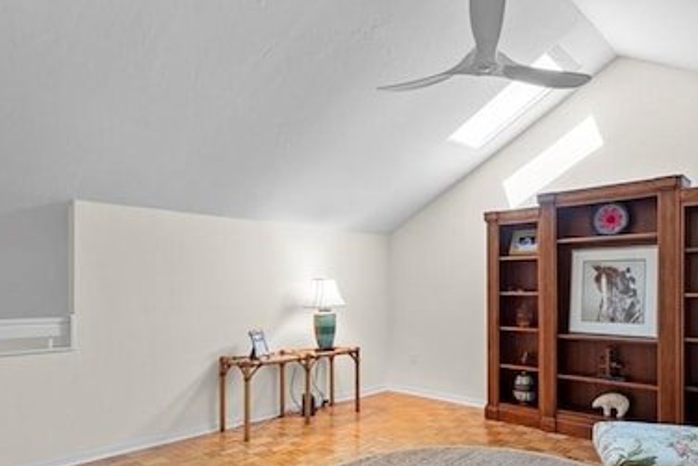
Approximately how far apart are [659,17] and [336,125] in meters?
2.11

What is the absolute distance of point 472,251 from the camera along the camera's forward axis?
4446mm

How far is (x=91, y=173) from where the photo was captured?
10.6 ft

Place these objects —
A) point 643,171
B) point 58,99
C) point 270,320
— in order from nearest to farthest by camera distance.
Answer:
point 58,99 → point 643,171 → point 270,320

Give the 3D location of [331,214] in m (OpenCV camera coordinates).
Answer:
(-0.12, -0.14, 4.53)

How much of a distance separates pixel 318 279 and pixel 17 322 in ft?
7.13

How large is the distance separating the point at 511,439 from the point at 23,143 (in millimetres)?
3582

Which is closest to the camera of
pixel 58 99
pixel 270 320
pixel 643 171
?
pixel 58 99

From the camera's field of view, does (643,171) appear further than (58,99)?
Yes

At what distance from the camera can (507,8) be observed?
9.61 ft

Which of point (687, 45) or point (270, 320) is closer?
point (687, 45)

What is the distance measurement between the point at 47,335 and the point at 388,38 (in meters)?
2.88

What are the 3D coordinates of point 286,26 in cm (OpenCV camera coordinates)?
(-29, -107, 272)

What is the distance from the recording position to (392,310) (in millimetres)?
5169

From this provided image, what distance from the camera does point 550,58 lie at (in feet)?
12.1

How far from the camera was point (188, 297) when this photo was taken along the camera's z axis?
150 inches

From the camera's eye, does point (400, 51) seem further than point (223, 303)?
No

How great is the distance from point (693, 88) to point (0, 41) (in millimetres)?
4109

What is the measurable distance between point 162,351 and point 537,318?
9.86 ft

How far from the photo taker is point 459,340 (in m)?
4.43

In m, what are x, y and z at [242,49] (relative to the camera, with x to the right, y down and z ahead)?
(-0.53, -0.95, 2.76)

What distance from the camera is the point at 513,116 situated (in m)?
4.07

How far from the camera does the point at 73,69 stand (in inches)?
102
